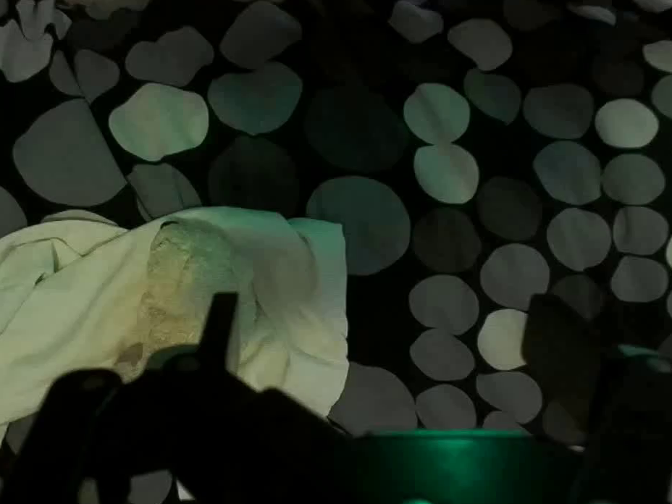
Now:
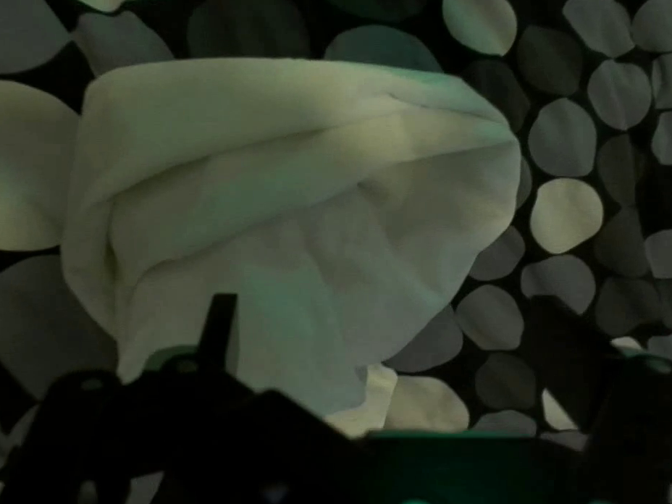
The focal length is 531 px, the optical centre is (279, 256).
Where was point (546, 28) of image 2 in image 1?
[513, 179]
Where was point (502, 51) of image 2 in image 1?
[463, 201]
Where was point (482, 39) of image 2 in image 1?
[446, 189]
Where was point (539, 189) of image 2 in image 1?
[488, 316]
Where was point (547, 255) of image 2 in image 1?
[494, 370]
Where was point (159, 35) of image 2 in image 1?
[188, 179]
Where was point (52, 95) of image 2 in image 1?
[112, 220]
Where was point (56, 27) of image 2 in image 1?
[117, 173]
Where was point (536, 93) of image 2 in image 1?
[491, 237]
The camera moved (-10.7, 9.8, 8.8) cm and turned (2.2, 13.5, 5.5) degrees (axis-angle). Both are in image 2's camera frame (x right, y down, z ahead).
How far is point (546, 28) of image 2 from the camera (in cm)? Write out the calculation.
Same point in image 1: (513, 179)
Lens distortion: small
With the camera's turn undone = (513, 179) rotated by (-2.2, -13.5, -5.5) degrees = (368, 190)
Shift in x = 368 − 546 = -178 px
Pixels from centre = 368 − 279 = 89 px
Depth = (focal length × move right − pixels from centre × move ahead) ÷ shift = (531 × (-10.7) − 89 × 8.8) ÷ (-178) = (-5681.7 − 783.2) ÷ (-178) = -6464.9 ÷ (-178) = 36.3 cm
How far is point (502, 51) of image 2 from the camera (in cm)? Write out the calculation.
Same point in image 1: (463, 201)
Lens distortion: small
With the camera's turn undone = (463, 201) rotated by (-2.2, -13.5, -5.5) degrees = (326, 213)
Shift in x = 326 − 502 = -176 px
Pixels from centre = 326 − 279 = 47 px
Depth = (focal length × move right − pixels from centre × move ahead) ÷ shift = (531 × (-10.7) − 47 × 8.8) ÷ (-176) = (-5681.7 − 413.6) ÷ (-176) = -6095.3 ÷ (-176) = 34.6 cm
